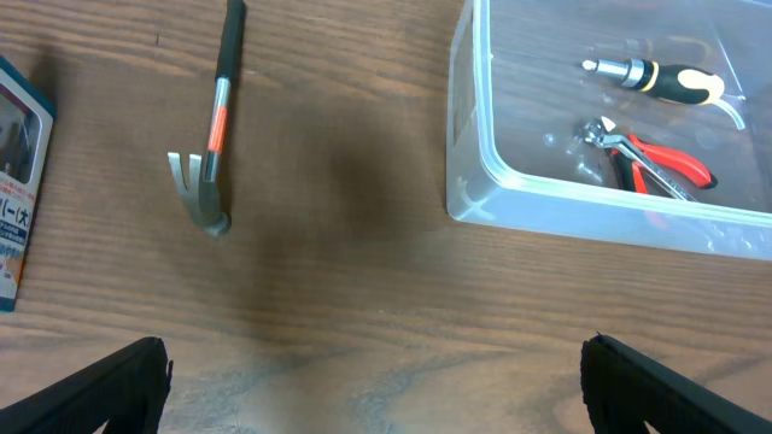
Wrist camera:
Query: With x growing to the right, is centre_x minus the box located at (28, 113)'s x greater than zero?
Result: yes
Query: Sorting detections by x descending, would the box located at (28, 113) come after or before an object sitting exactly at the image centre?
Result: after
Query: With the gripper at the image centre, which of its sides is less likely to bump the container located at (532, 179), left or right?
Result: left
